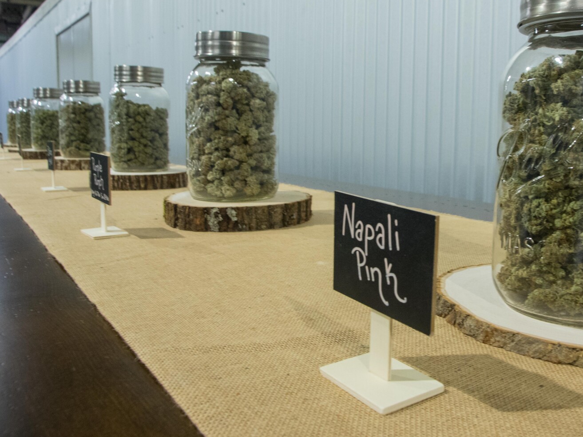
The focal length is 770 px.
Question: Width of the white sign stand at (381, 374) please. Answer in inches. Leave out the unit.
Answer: 2.4

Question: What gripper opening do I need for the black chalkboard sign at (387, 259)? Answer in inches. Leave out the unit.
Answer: 4.4

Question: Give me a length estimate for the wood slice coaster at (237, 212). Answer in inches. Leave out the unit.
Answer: 7.9

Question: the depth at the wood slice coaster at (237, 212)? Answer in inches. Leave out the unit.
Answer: 40.5

